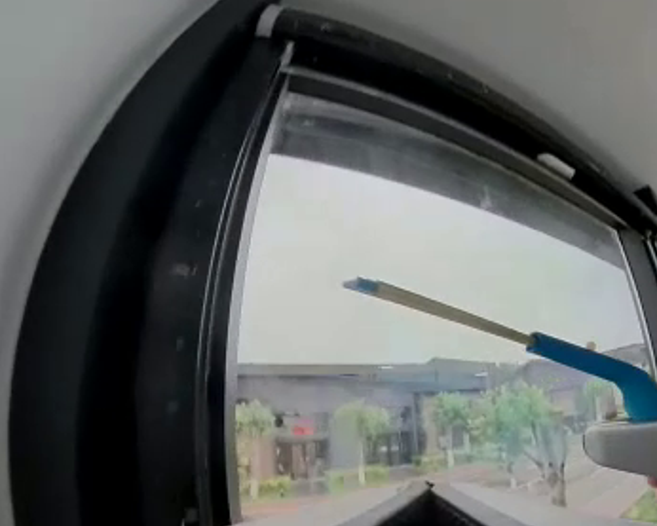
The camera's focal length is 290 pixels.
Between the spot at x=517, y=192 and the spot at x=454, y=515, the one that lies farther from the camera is the spot at x=517, y=192.
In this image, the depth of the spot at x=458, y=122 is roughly twelve inches.
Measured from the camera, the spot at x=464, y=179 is sixteen inches away.
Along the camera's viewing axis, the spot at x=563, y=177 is thirteen inches out.
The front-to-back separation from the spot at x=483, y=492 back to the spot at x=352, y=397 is six inches.
